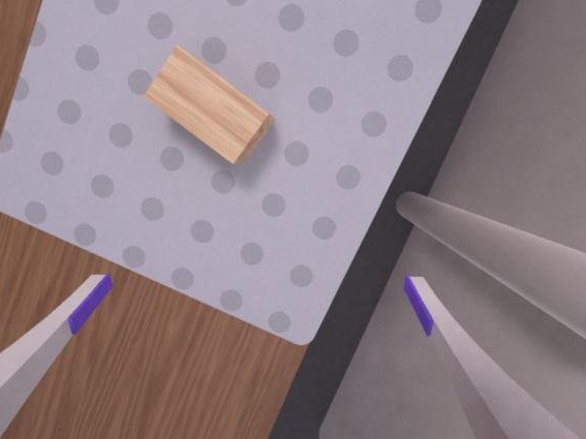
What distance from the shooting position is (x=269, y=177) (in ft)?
1.199

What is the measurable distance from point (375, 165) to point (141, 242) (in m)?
0.252

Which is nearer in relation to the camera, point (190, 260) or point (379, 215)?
point (190, 260)

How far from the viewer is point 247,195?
0.370 metres

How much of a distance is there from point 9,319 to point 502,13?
143.4 cm

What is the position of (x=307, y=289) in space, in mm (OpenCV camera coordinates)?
(15, 73, 383)

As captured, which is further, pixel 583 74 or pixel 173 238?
pixel 583 74

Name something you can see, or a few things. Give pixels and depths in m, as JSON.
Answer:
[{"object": "block", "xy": [209, 106], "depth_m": 0.308}]

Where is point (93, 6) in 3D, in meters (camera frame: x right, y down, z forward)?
(-0.189, -0.202, 0.348)

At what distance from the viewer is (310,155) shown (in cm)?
36.0

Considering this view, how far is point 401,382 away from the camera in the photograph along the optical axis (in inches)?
36.10

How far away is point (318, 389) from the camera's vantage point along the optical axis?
1396 mm

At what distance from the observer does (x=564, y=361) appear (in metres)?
0.490

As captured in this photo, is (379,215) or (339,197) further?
(379,215)

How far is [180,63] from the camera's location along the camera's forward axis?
30.4 cm

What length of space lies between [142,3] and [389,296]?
3.640 feet

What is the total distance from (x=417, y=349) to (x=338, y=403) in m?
0.557

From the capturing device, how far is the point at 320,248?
0.375 metres
